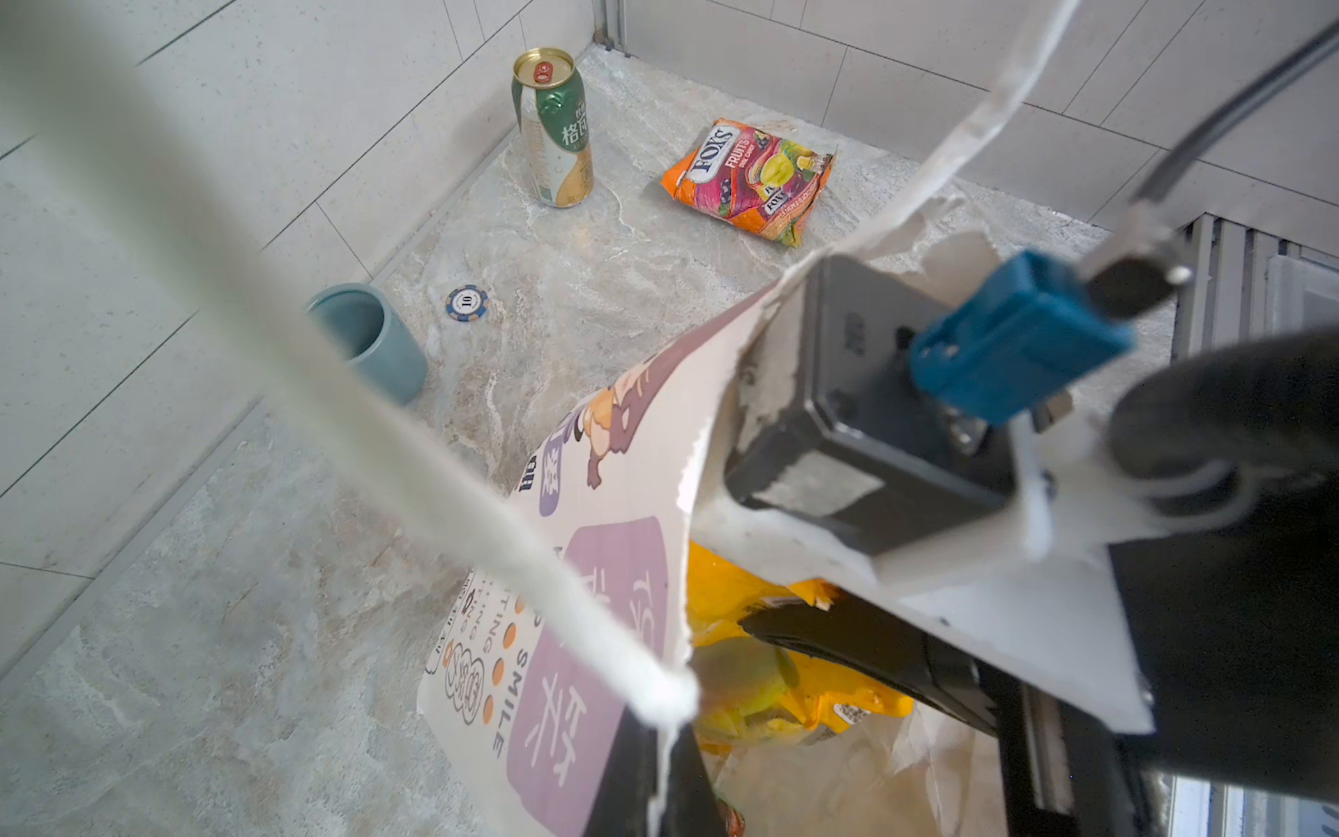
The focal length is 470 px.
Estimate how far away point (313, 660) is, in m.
0.34
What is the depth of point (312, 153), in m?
0.41
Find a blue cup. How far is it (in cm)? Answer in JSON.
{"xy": [351, 309], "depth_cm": 39.3}
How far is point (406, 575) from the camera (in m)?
0.36
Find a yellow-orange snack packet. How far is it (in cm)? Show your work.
Position in the image: (750, 178)
Edges: (691, 153), (813, 202)
Span in pixels = sqrt((813 - 691)**2 + (202 - 153)**2) = 131 px
Physical span ~ 14.5 cm
Distance = focal length * physical span / span in pixels = 470 * 14.5 / 131 = 52.0 cm
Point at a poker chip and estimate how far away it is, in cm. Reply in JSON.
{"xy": [467, 303], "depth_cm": 46.5}
